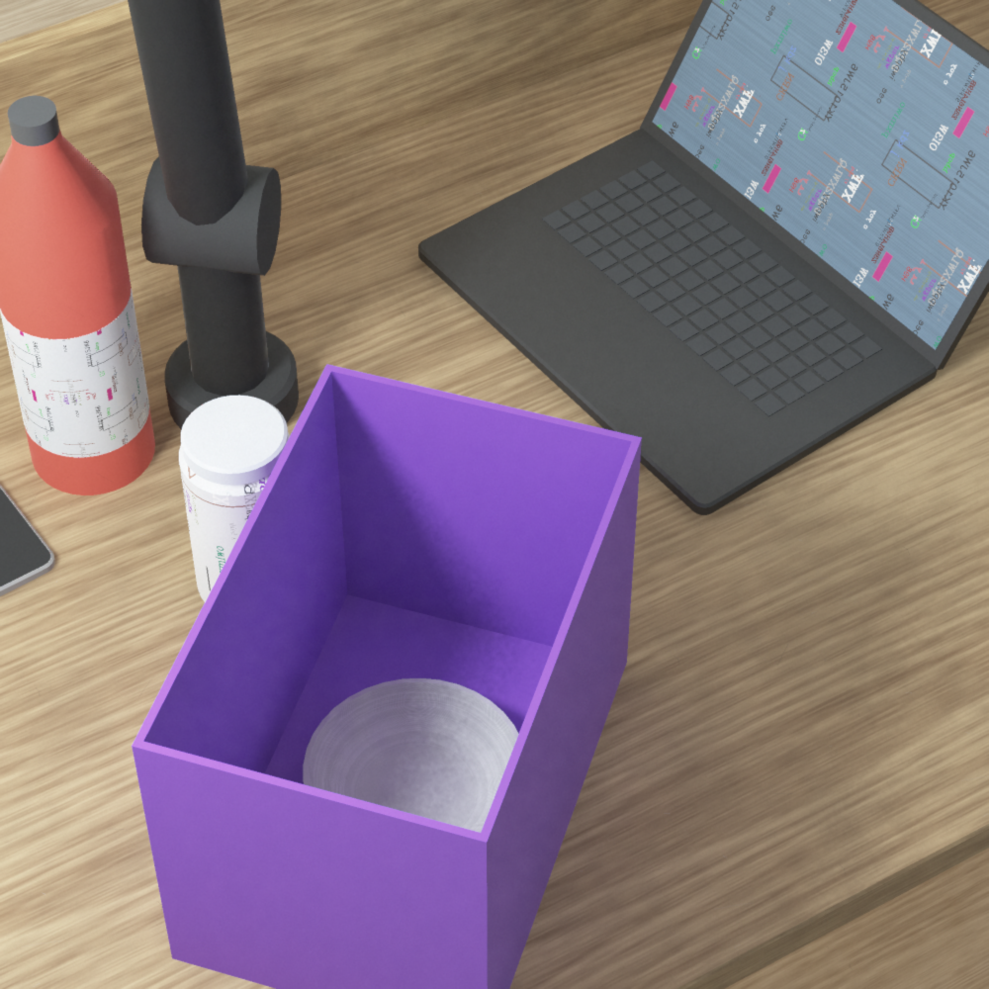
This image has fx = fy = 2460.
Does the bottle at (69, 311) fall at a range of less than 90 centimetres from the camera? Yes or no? no
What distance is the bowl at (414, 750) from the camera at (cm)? 158 centimetres
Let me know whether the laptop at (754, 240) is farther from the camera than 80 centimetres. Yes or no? yes
